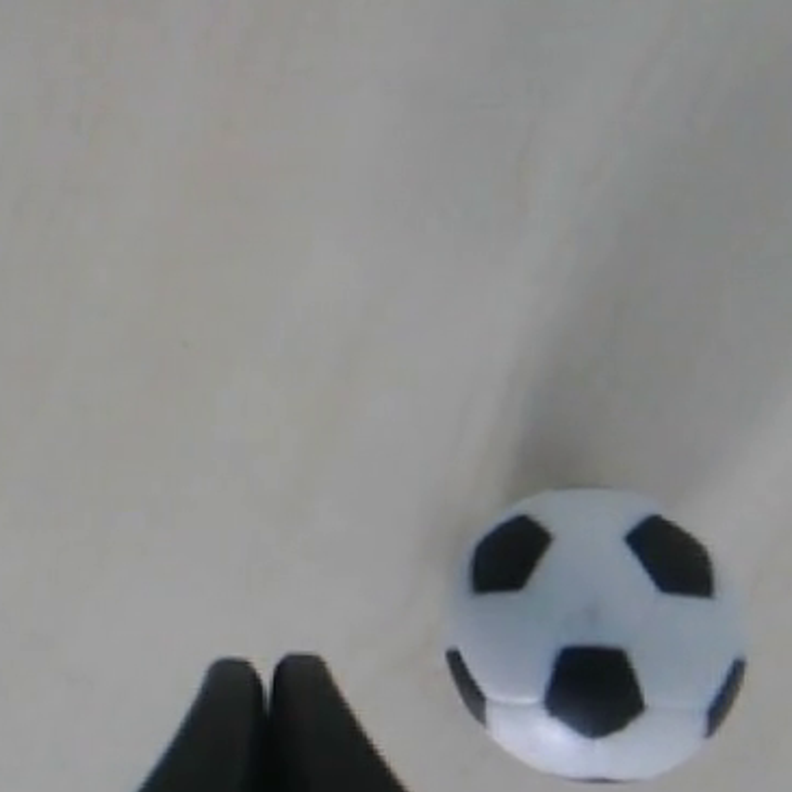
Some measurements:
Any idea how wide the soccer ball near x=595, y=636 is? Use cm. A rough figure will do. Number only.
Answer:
3
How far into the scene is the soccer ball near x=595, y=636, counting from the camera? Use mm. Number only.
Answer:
112
